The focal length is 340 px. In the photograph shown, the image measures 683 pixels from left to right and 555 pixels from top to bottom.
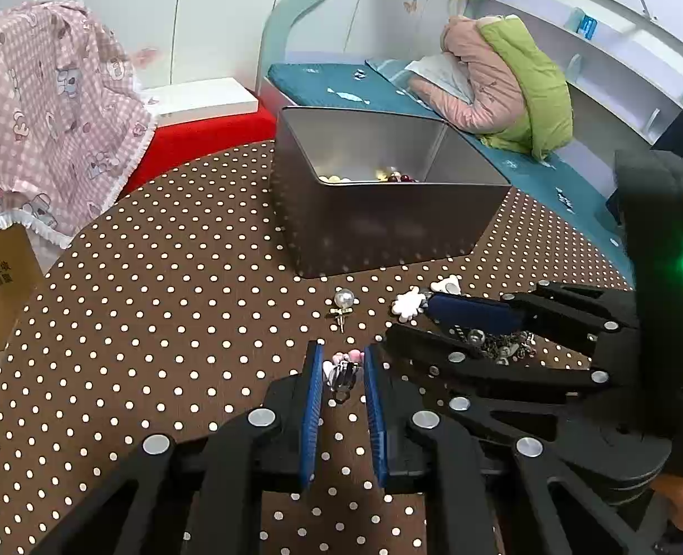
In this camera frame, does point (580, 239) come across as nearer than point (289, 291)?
No

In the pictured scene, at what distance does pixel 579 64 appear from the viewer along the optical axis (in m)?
1.053

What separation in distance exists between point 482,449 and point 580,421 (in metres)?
0.038

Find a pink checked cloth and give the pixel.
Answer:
(8, 102)

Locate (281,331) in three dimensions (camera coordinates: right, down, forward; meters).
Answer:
(-0.032, 0.029, 0.178)

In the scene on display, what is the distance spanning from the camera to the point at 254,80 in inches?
50.36

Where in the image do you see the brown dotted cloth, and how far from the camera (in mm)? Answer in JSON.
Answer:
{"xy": [146, 298], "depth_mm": 169}

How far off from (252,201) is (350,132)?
88 mm

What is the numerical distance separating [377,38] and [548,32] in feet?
2.875

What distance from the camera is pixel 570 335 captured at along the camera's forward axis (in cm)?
14.0

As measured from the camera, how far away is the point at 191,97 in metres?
1.014

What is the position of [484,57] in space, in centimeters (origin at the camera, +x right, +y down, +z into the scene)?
(55.5, -84.7, 104.0)

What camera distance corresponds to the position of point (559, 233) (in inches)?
12.67

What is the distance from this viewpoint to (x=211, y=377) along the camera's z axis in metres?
0.152

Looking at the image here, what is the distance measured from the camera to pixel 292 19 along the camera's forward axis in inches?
43.52

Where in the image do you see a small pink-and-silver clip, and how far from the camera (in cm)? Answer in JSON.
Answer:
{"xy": [343, 374], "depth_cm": 12.8}

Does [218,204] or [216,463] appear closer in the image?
[216,463]

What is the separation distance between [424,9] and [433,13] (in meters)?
0.069

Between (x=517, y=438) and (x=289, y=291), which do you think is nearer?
(x=517, y=438)

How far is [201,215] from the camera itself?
220mm
